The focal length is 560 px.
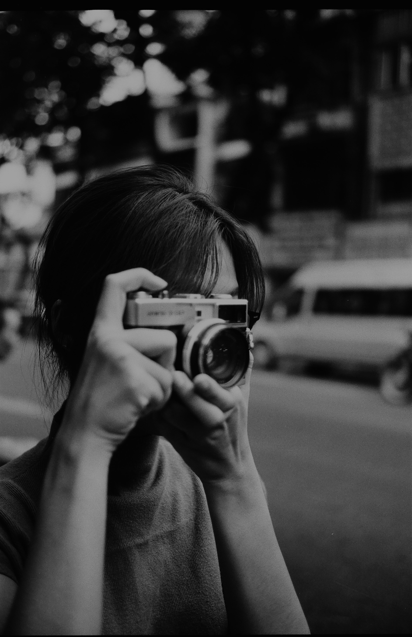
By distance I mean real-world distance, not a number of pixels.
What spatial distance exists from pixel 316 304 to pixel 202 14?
6.66 m

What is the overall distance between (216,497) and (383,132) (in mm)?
12501

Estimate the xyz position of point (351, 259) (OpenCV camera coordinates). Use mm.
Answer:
(3207, -1310, 12422)

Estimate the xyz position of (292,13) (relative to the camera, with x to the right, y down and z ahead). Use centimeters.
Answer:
(47, -166, 306)

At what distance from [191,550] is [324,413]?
5.65 metres

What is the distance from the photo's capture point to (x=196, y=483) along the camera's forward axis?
1.06 m

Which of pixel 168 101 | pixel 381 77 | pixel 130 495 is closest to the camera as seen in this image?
pixel 130 495

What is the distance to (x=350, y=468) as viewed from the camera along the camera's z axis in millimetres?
4418

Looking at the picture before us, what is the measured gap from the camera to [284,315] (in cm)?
977

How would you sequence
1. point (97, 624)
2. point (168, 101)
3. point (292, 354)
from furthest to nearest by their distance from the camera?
point (292, 354) → point (168, 101) → point (97, 624)

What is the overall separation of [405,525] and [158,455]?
2801 millimetres

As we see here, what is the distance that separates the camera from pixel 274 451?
15.2ft

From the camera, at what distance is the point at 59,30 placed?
2.39 metres

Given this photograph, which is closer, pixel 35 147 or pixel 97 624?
pixel 97 624

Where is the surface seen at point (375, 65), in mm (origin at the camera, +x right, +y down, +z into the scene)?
(3552, -5327, 11859)

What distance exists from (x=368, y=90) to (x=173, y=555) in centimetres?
1274

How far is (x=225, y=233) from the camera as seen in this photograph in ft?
3.38

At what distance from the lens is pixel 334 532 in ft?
10.6

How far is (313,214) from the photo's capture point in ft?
42.1

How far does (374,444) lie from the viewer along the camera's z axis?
202 inches

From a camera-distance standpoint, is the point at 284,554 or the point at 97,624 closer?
the point at 97,624

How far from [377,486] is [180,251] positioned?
356 cm

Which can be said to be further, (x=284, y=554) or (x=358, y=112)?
(x=358, y=112)
